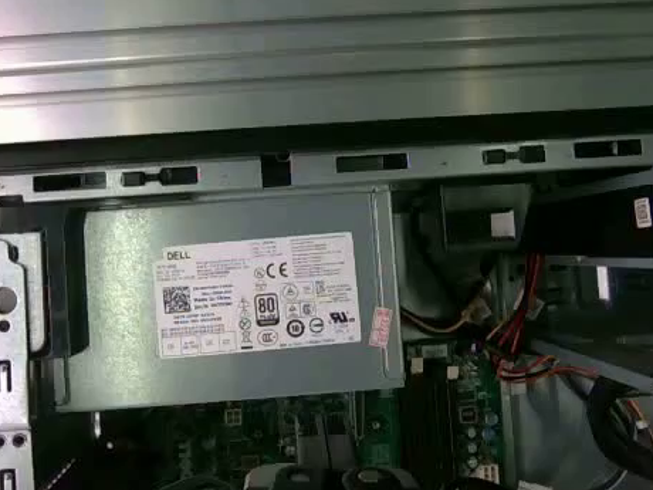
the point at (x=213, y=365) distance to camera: 21.3 cm.
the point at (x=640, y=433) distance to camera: 34.2 cm.
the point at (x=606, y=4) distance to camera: 40.3 cm.
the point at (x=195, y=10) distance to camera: 37.1 cm.
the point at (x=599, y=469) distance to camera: 38.8 cm.
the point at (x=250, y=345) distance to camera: 21.4 cm.
